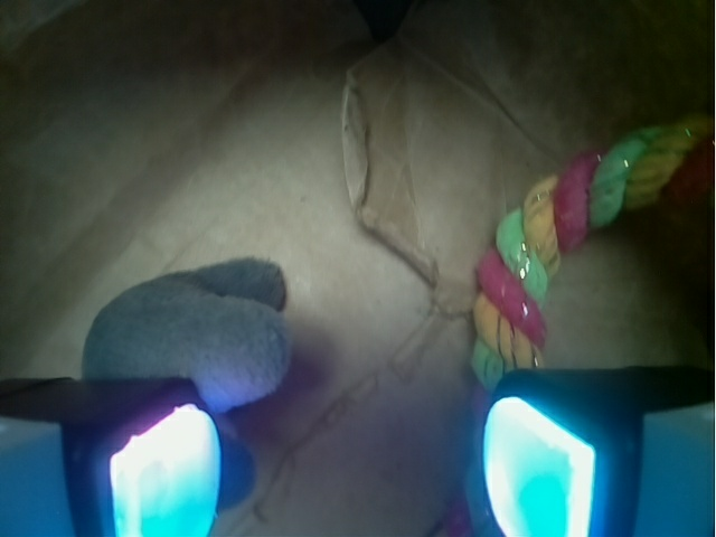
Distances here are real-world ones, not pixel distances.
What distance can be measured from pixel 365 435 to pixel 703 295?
108 mm

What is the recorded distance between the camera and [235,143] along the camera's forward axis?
0.103 metres

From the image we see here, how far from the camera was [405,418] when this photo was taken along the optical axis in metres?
0.096

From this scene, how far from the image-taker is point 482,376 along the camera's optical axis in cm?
8.6

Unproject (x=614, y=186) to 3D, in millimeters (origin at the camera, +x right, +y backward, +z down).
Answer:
(58, -74, -19)

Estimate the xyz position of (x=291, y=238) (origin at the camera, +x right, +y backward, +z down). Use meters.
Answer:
(-0.014, -0.103, -0.010)

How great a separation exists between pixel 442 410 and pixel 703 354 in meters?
0.082

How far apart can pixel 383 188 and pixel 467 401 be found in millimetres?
61

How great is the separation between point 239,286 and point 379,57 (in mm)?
77

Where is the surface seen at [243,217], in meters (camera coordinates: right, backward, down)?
(-0.027, -0.103, -0.016)

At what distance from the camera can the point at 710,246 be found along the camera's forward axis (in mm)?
97

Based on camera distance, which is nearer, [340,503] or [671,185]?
[671,185]

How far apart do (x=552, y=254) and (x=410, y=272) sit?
3.5 cm

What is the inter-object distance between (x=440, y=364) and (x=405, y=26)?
0.097m

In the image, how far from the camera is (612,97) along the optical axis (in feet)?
0.304

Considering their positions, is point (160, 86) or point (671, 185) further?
point (160, 86)

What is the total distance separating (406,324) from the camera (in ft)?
0.330

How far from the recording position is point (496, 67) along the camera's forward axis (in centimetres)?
10.0

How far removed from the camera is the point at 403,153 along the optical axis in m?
0.103

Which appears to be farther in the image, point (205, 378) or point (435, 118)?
point (435, 118)

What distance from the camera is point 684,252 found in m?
0.100
